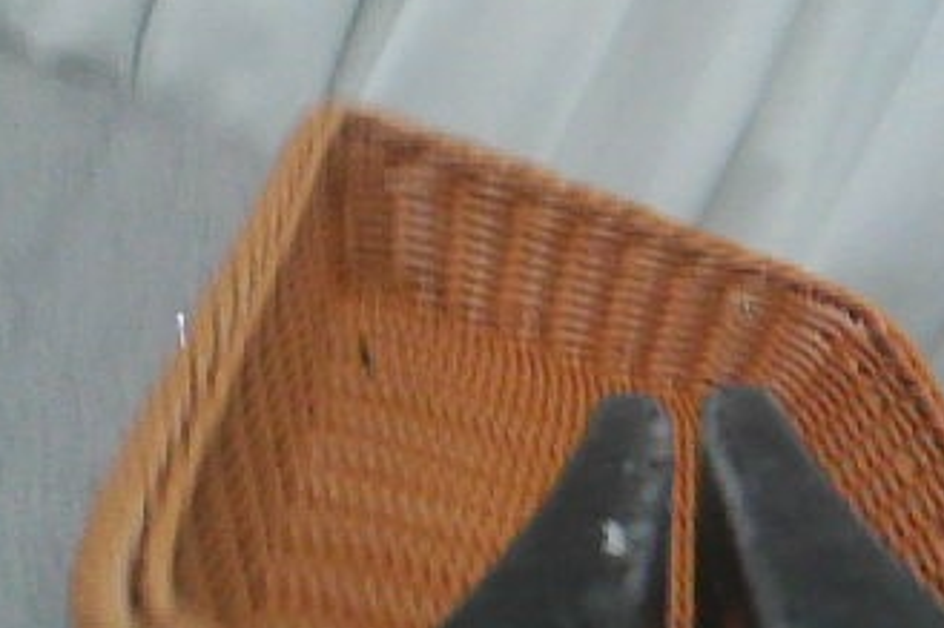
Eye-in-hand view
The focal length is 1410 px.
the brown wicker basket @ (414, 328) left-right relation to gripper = left
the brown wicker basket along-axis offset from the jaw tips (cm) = 36
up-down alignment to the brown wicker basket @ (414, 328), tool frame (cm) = 16 down
